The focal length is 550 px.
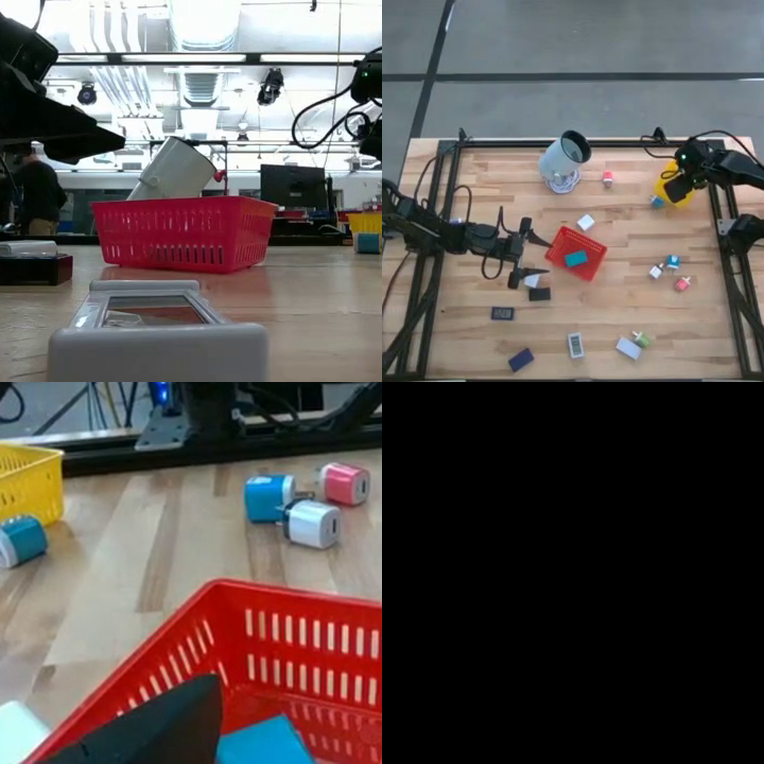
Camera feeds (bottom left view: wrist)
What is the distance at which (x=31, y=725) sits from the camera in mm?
252

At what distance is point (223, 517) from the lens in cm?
47.6

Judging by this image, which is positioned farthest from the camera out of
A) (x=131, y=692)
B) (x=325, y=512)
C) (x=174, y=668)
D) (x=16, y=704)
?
(x=325, y=512)

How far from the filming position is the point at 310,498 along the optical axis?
18.06 inches

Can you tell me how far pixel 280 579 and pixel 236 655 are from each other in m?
0.109

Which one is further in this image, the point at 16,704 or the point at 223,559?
the point at 223,559

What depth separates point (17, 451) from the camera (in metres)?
0.549

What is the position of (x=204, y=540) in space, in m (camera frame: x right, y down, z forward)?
(0.012, -0.025, 0.442)

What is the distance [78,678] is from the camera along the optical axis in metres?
0.320

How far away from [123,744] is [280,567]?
318mm

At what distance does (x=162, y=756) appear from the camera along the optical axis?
81mm

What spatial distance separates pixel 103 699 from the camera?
0.213 metres

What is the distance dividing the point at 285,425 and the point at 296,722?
17.13 inches

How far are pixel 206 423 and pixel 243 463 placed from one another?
5.8 centimetres

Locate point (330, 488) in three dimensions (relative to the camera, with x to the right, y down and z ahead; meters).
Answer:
(0.119, -0.073, 0.460)

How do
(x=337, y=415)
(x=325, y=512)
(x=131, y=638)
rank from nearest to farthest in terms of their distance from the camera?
(x=131, y=638), (x=325, y=512), (x=337, y=415)

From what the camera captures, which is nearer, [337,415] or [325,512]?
[325,512]

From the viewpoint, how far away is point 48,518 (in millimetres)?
511

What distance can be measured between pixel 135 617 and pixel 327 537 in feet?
0.483

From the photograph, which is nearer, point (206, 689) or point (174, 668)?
point (206, 689)

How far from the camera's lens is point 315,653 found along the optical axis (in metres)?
0.250

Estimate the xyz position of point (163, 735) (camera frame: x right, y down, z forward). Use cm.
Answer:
(-0.4, 2.4, 8.1)

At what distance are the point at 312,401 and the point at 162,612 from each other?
0.638 m
